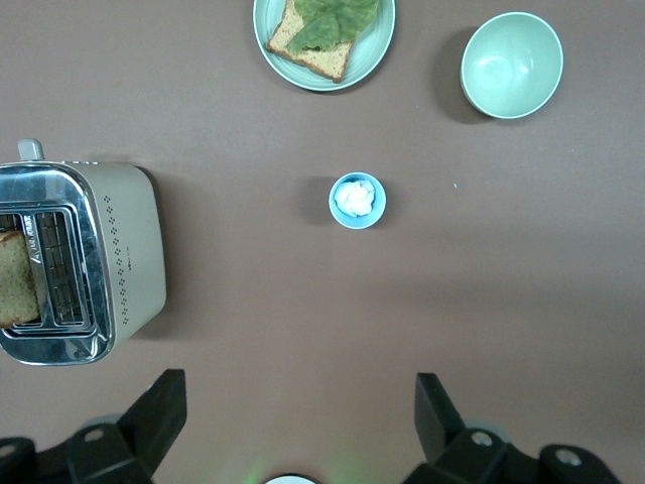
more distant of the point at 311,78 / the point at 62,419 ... The point at 62,419.
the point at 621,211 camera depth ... 61 cm.
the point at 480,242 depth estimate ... 62 cm.
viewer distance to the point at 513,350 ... 65 cm.
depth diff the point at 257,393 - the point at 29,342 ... 20 cm.
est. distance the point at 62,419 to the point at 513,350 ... 81 cm.
